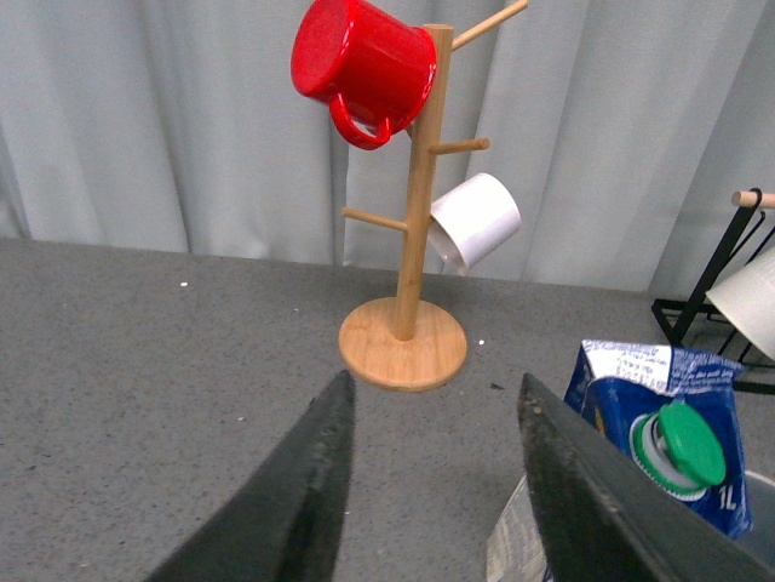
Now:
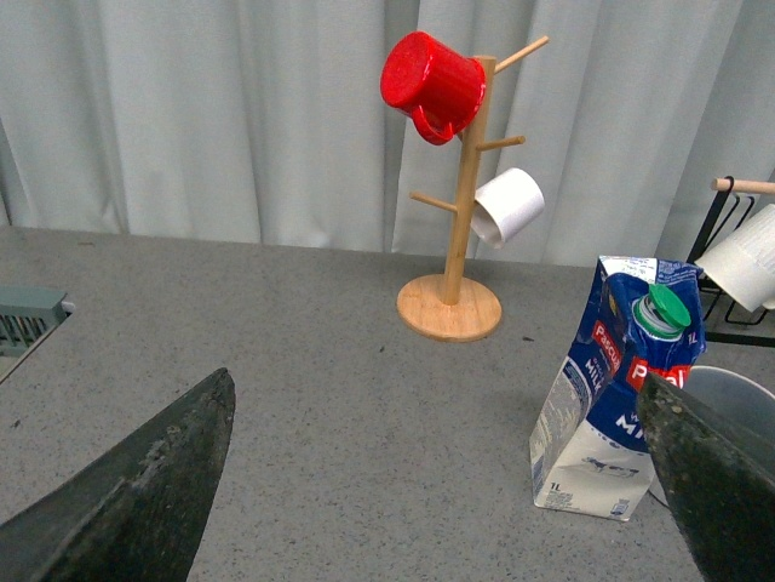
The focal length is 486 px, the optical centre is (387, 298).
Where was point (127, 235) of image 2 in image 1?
[27, 240]
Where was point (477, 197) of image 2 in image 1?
[433, 212]
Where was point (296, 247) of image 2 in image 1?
[229, 258]
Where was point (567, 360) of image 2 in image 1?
hidden
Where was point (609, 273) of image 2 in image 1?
[597, 374]
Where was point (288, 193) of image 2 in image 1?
[217, 194]
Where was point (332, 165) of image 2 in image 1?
[265, 161]
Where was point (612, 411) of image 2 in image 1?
out of view
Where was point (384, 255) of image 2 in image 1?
[333, 269]
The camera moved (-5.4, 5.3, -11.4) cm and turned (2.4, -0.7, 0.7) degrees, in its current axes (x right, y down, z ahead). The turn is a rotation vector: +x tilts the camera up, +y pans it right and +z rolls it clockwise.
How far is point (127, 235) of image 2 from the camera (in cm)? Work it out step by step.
Same point in image 1: (27, 240)
Lens distortion: small
With the camera's turn undone = (27, 240) rotated by (-2.4, 0.7, -0.7) degrees = (37, 265)
Shift in x = 37 - 127 = -90 px
Pixels from centre = 37 - 387 = -350 px
Depth = (focal length * move right - pixels from centre * move ahead) / shift = (486 * (-5.4) - (-350) * (-11.4)) / (-90) = (-2624.4 - 3990) / (-90) = -6614.4 / (-90) = 73.5 cm
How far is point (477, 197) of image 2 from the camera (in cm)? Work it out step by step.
Same point in image 1: (433, 212)
Lens distortion: small
With the camera's turn undone = (433, 212) rotated by (-2.4, 0.7, -0.7) degrees = (438, 232)
Shift in x = 438 - 477 = -39 px
Pixels from centre = 438 - 387 = 51 px
Depth = (focal length * move right - pixels from centre * move ahead) / shift = (486 * (-5.4) - 51 * (-11.4)) / (-39) = (-2624.4 - (-581.4)) / (-39) = -2043 / (-39) = 52.4 cm
